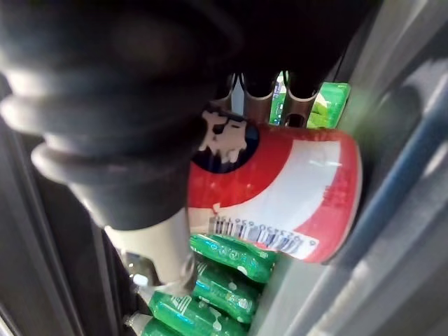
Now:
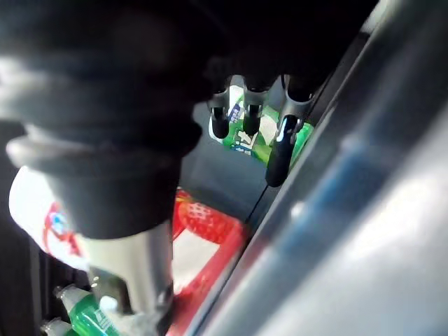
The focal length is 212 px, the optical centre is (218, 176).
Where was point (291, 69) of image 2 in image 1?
on the gripper
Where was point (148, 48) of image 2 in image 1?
on the gripper
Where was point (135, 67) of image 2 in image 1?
on the gripper
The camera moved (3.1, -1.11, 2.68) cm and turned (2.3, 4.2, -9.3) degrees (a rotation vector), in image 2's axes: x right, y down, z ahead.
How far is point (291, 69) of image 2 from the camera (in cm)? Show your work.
Same point in image 1: it moves with the camera, so can't triangulate
Estimated depth ≈ 7.4 cm
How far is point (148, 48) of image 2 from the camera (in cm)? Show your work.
Same point in image 1: it moves with the camera, so can't triangulate
Estimated depth ≈ 4.3 cm
